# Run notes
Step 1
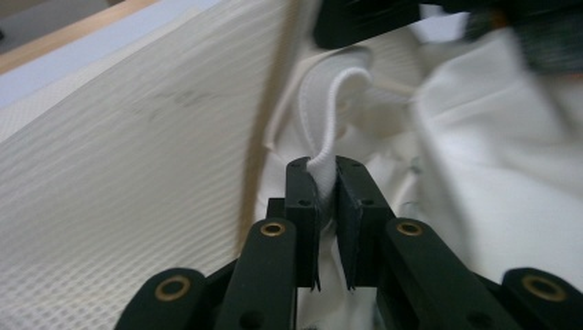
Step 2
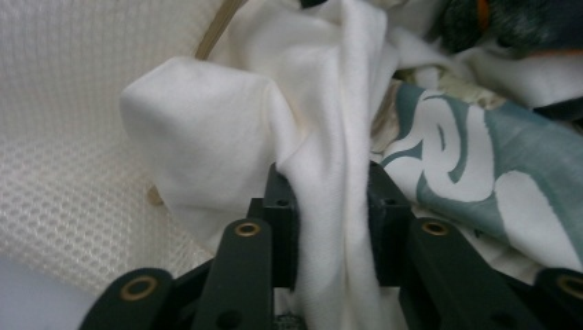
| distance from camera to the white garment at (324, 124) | 87 millimetres |
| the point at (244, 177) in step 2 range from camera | 106 millimetres |
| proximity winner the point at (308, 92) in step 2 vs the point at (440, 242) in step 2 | The point at (440, 242) in step 2 |
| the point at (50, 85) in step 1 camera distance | 263 millimetres |
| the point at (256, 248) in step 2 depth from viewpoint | 64 millimetres |
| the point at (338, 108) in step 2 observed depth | 87 millimetres |
